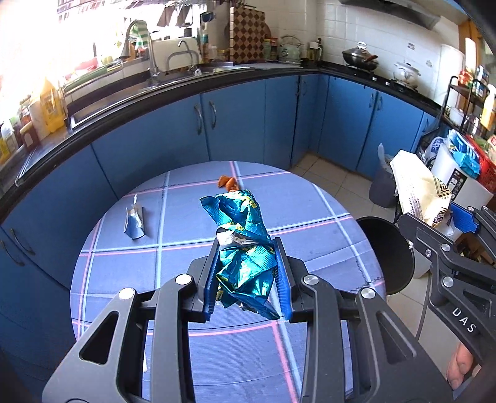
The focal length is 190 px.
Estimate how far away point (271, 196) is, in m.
0.39
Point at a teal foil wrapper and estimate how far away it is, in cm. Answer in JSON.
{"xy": [245, 276], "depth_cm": 8.7}
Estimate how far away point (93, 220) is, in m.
0.42
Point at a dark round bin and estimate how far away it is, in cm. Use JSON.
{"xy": [391, 249], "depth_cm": 41.6}
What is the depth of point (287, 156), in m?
1.29
